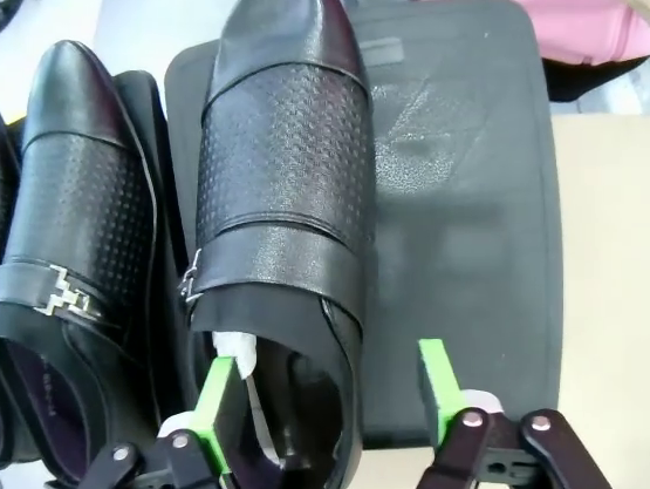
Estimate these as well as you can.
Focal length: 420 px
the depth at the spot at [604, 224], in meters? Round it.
0.28 meters
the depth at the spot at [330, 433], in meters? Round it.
0.20 meters
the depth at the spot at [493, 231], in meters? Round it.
0.21 meters
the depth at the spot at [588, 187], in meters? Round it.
0.28 meters
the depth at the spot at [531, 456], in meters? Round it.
0.09 meters
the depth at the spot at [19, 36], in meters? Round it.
1.71 meters
